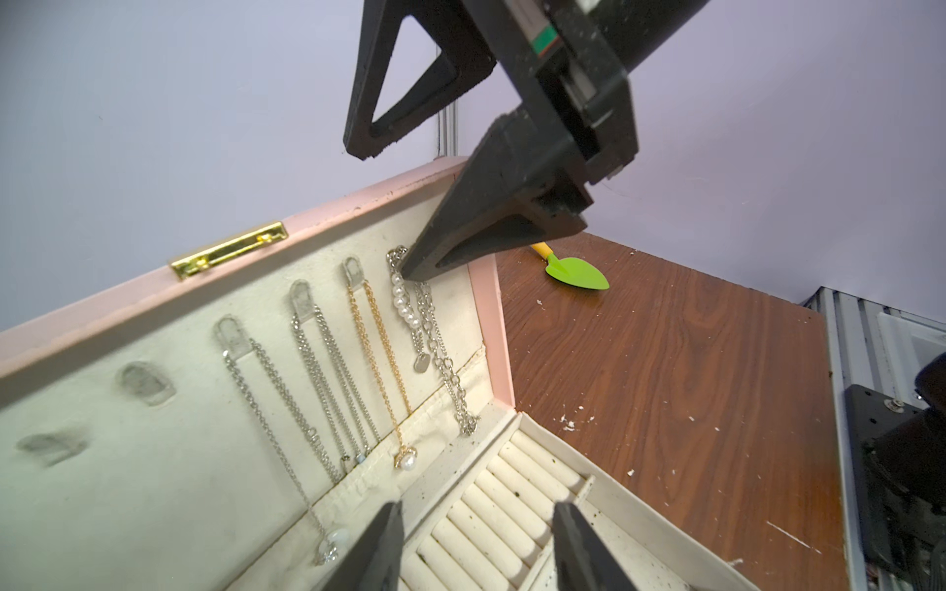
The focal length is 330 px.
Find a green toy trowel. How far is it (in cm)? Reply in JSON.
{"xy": [578, 274], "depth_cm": 49.7}
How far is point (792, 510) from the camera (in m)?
0.28
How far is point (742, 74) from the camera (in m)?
0.45
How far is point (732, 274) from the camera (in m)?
0.57
